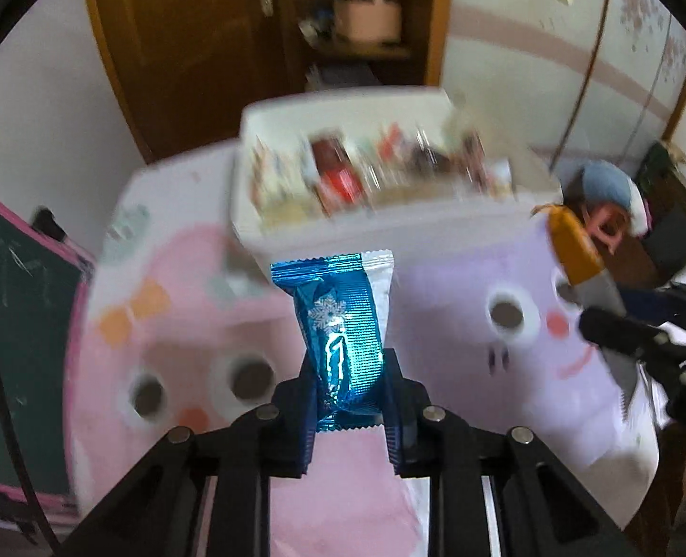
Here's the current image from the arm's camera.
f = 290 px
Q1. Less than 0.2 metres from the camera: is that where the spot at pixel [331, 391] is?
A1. Yes.

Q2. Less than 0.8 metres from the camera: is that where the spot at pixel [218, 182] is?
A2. Yes.

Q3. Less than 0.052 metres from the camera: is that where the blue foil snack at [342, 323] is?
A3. No.

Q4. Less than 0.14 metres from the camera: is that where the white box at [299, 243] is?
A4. No.

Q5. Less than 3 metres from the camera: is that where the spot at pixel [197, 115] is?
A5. Yes.

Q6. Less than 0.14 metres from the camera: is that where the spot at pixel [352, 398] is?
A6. Yes.

